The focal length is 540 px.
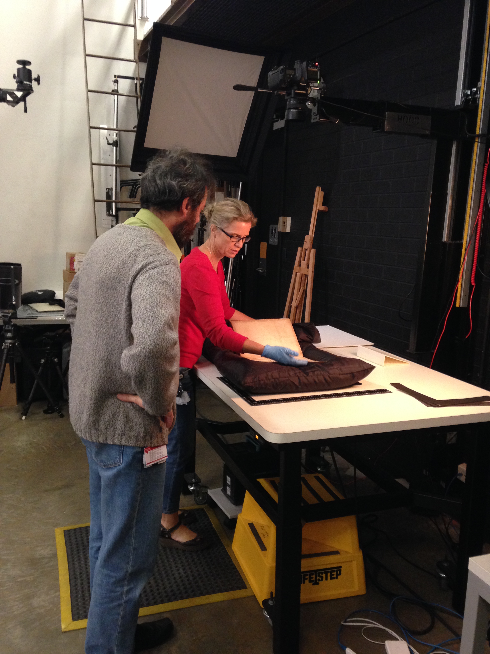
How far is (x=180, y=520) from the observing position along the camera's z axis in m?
2.65

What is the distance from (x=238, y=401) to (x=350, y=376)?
0.45 m

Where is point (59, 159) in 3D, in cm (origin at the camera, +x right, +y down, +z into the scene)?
(-171, -154, 498)

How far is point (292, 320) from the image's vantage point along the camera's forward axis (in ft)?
14.0

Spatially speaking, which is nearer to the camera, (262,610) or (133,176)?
(262,610)

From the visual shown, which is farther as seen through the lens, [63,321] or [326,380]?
[63,321]

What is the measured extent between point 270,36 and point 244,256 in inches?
77.1

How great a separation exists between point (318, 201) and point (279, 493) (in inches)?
105

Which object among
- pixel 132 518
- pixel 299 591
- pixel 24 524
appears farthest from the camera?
pixel 24 524

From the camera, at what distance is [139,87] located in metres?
4.91

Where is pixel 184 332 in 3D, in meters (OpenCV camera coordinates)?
(-0.26, 0.02, 2.28)

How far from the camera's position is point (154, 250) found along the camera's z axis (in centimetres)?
140

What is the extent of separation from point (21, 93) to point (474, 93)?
3626 mm

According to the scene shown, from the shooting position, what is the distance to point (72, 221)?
5.08 metres

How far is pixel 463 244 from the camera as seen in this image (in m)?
2.47

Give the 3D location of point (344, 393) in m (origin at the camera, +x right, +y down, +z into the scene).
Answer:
(0.38, 0.25, 2.03)

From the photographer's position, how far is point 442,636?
2008mm

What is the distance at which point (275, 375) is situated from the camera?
6.43 feet

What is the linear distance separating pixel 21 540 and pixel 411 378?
1972mm

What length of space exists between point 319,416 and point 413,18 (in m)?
2.52

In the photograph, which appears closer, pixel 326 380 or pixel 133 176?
pixel 326 380

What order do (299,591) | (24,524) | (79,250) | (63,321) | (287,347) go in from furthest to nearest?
(79,250) → (63,321) → (24,524) → (287,347) → (299,591)

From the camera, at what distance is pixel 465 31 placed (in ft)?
7.77
